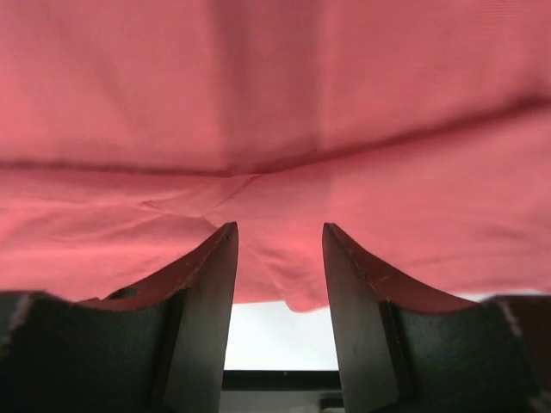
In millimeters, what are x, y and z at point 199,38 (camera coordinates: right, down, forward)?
(-35, -74, 145)

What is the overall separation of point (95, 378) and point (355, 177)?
0.499 feet

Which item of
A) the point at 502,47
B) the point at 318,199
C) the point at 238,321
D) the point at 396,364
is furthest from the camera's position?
the point at 238,321

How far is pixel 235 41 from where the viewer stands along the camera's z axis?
145 mm

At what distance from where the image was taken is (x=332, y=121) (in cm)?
16.5

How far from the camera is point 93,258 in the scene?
0.711ft

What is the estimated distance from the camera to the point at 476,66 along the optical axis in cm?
14.6

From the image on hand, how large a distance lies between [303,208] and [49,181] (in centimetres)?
14.0

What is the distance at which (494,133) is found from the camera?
16.1 cm

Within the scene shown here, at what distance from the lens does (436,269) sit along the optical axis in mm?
221

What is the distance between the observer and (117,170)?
0.184 metres

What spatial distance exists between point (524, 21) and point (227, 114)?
132 mm

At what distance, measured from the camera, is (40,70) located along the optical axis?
0.508 ft

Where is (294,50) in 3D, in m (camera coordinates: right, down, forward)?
(0.006, -0.069, 0.146)

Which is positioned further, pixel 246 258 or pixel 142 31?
pixel 246 258

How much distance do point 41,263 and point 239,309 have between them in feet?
0.446

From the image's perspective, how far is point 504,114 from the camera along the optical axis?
157 millimetres

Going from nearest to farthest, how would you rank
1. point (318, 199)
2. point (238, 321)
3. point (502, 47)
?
point (502, 47) → point (318, 199) → point (238, 321)

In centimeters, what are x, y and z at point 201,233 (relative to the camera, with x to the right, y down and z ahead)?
(-4.6, 1.5, 19.9)

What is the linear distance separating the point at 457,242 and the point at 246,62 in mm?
162

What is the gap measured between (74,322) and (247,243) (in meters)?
0.166

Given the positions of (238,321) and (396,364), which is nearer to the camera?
(396,364)

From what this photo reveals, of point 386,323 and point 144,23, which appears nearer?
point 386,323
